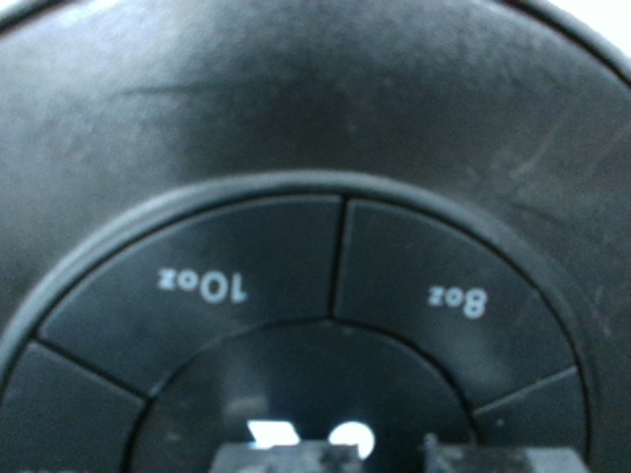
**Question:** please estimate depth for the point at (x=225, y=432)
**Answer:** 6.5 centimeters

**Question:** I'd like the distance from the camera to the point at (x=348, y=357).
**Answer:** 6.4 centimeters

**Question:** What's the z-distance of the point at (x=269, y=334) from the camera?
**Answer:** 6.2 centimeters

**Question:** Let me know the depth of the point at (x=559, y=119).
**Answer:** 6.0 centimeters

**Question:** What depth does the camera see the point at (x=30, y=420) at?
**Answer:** 6.1 centimeters

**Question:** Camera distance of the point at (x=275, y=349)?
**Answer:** 6.2 centimeters

